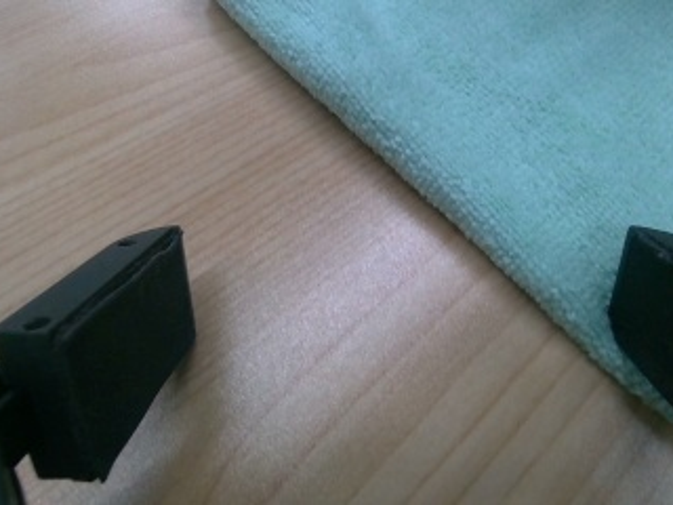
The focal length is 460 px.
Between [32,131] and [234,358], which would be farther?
[32,131]

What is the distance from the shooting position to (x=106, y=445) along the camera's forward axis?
0.217 feet

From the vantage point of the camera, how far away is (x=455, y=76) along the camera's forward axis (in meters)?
0.11

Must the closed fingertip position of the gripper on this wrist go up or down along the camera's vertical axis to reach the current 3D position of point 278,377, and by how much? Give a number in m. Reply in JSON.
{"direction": "down", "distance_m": 0.030}

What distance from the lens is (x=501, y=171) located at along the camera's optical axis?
99 mm

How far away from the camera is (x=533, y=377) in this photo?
0.09 metres

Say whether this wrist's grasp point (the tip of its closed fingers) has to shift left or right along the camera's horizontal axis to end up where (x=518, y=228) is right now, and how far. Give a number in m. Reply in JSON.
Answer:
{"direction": "right", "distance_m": 0.025}

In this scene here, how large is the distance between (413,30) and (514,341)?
0.271 ft

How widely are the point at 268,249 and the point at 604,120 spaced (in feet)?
0.28

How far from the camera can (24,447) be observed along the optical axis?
0.200 ft

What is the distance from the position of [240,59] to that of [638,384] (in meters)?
0.13

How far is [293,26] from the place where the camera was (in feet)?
0.38

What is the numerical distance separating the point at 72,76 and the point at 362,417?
11.9 centimetres

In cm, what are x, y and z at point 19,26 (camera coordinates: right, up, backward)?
(-9.1, 6.6, -13.9)

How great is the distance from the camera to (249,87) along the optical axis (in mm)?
127

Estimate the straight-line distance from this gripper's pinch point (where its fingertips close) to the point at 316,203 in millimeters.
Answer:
20

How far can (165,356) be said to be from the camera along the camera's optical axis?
8.0cm

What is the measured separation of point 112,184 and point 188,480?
7.1cm

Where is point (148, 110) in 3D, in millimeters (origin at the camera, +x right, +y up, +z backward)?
(-50, 38, -125)

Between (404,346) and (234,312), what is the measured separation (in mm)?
38

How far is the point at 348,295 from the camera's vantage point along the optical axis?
102mm

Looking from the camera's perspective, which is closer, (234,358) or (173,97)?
(234,358)

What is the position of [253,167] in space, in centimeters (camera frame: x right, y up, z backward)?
(-2.1, 2.1, -11.7)

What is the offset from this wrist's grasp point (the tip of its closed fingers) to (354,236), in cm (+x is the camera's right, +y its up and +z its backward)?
(-0.9, -0.1, -0.1)
